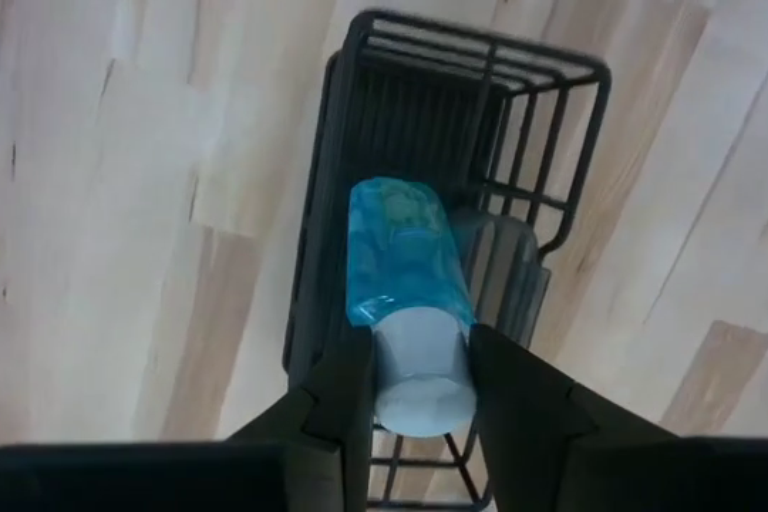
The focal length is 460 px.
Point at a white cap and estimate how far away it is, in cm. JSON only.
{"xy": [425, 390], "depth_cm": 9.3}
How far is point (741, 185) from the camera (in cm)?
25.2
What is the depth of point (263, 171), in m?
0.220
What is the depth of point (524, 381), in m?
0.076
